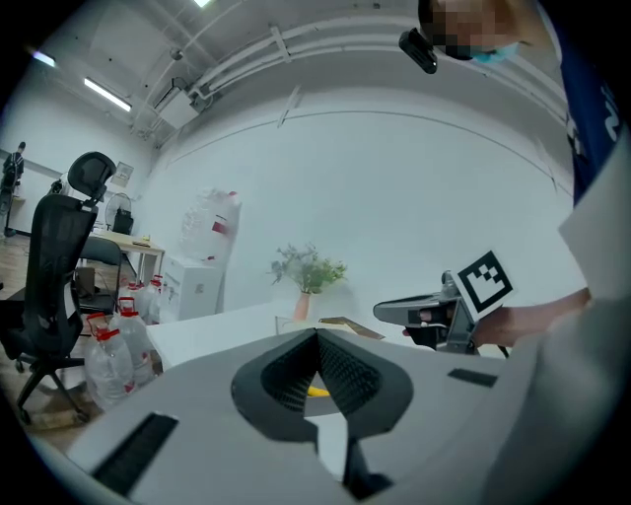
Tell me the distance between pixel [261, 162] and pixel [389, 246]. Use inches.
42.1 in
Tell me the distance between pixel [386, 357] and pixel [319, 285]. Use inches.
22.6 in
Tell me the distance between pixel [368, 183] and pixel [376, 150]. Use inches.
10.0 in
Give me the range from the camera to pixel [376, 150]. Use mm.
755 mm
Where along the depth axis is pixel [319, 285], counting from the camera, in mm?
628 mm
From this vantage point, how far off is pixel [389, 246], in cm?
67.4 cm
